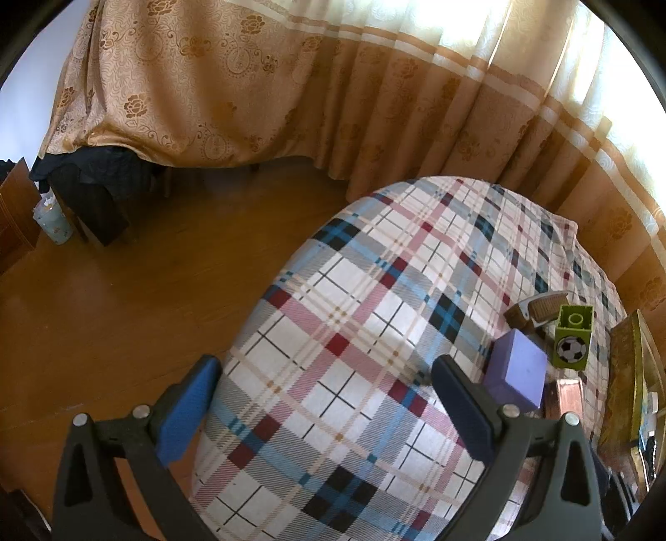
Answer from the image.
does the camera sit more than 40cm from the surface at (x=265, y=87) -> yes
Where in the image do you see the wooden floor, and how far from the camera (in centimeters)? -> (x=125, y=312), 66.0cm
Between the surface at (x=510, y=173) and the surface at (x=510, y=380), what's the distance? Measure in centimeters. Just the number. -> 58.0
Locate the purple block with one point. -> (x=518, y=375)
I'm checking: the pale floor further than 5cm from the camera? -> no pale floor in this image
